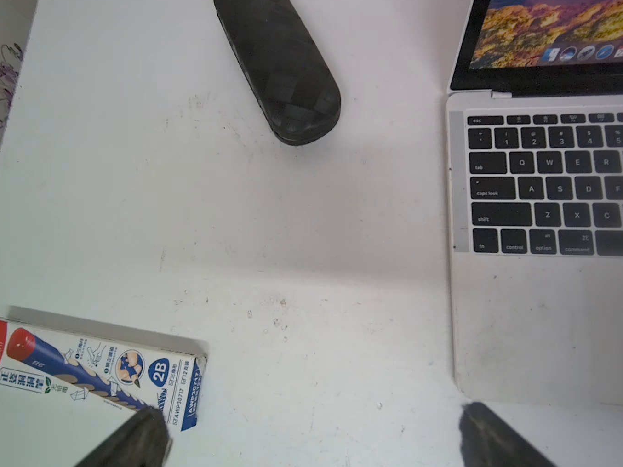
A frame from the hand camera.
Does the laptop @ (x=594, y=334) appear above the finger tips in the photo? yes
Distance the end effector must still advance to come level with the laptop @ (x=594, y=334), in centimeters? 9.6 cm
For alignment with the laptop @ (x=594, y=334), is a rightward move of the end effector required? yes
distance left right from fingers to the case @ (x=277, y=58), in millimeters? 28 mm left
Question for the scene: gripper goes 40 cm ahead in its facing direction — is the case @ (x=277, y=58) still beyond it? no
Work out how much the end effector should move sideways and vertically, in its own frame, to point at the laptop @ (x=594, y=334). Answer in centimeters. 18.6 cm right, 5.5 cm down
